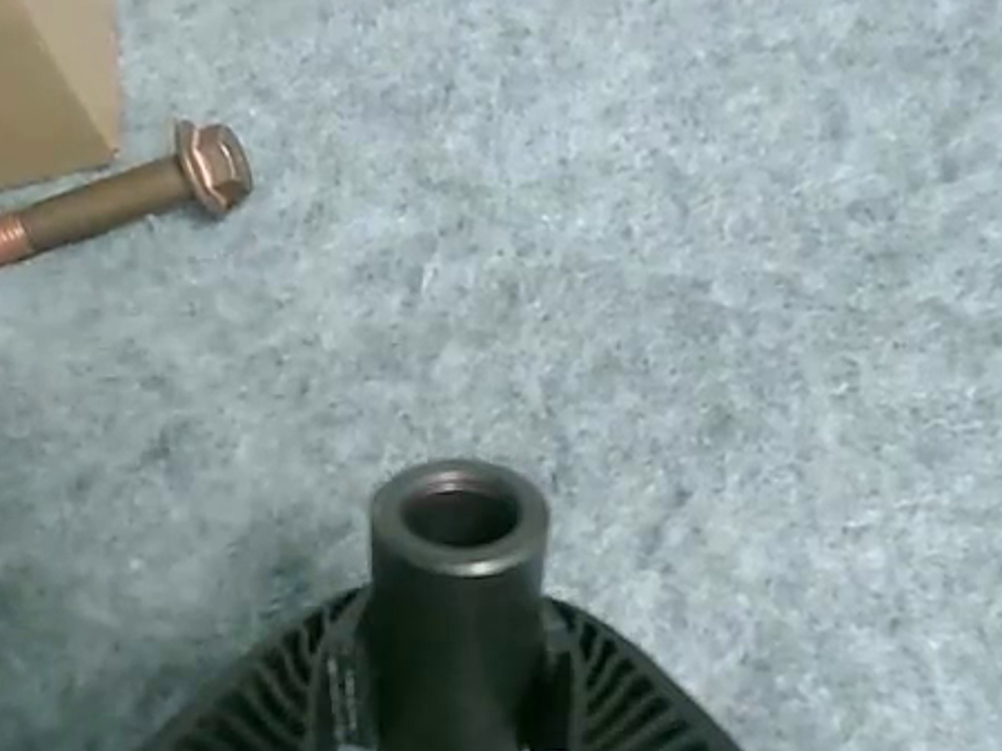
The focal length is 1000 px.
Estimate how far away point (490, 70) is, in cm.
22.7
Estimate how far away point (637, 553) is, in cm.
17.1
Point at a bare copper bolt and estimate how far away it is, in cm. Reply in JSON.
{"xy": [205, 172], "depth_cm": 20.7}
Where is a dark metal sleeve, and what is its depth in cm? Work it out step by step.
Pixel: (453, 640)
Opposite edges: (363, 626), (541, 632)
Apparent span = sqrt((541 - 363)^2 + (632 - 626)^2) = 178 px
Real span ≈ 2.1 cm
Distance = focal length * real span / apparent span = 1000 * 2.1 / 178 = 11.8 cm
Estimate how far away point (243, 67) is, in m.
0.236
